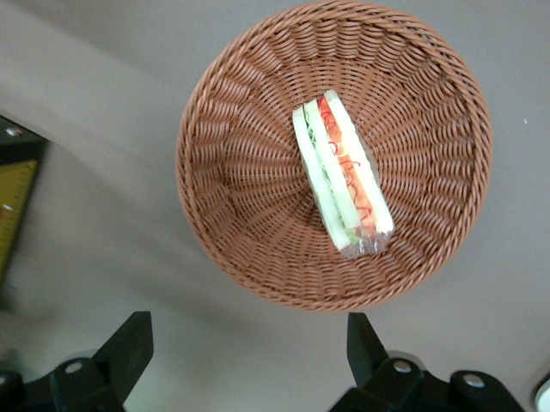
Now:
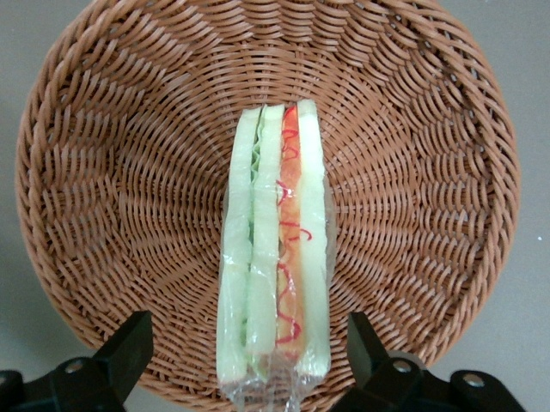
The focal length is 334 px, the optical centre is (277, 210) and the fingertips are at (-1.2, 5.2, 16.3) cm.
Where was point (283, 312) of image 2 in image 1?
[359, 206]
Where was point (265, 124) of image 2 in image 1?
[310, 114]
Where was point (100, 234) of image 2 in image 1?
[228, 221]
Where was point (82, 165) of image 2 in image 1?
[209, 180]
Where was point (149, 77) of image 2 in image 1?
[230, 113]
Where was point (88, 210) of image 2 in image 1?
[219, 207]
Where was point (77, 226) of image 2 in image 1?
[216, 217]
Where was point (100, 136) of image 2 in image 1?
[213, 160]
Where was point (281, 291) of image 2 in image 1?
[353, 196]
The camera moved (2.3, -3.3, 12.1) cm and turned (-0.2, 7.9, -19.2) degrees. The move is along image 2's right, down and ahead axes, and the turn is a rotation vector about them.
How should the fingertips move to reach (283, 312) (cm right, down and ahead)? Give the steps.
In image 1: (359, 206)
Lens distortion: small
With the camera's turn undone = (359, 206) rotated by (0.2, -7.9, 19.2) degrees = (309, 224)
Parallax in y = 224 - 312 = -88 px
Pixels from centre = 224 - 210 = 14 px
Depth = (focal length * move down - pixels from centre * move ahead) / parallax = (334 * (-3.3) - 14 * 12.1) / (-88) = (-1102.2 - 169.4) / (-88) = -1271.6 / (-88) = 14.4 cm
Right of the camera = (x - centre x) * depth / focal length = (283 - 277) * 14.4 / 334 = 0.3 cm
Down from the camera = (y - centre y) * depth / focal length = (312 - 210) * 14.4 / 334 = 4.4 cm
From the fingertips = (right, down, depth) - fingertips = (0.3, 4.4, 14.4) - (-1.2, 5.2, 16.3) = (1.5, -0.8, -1.9) cm
Between the fingers? maybe
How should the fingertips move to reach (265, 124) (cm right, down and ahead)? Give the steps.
In image 1: (310, 114)
Lens distortion: small
With the camera's turn undone = (310, 114) rotated by (0.2, -7.9, 19.2) degrees = (294, 122)
Parallax in x = 294 - 265 = 29 px
Pixels from centre = 294 - 277 = 17 px
Depth = (focal length * move right - pixels from centre * move ahead) / parallax = (334 * 2.3 - 17 * 12.1) / 29 = (768.2 - 205.7) / 29 = 562.5 / 29 = 19.4 cm
Right of the camera = (x - centre x) * depth / focal length = (265 - 277) * 19.4 / 334 = -0.7 cm
Down from the camera = (y - centre y) * depth / focal length = (124 - 210) * 19.4 / 334 = -5.0 cm
From the fingertips = (right, down, depth) - fingertips = (-0.7, -5.0, 19.4) - (-1.2, 5.2, 16.3) = (0.5, -10.2, 3.1) cm
Between the fingers? no
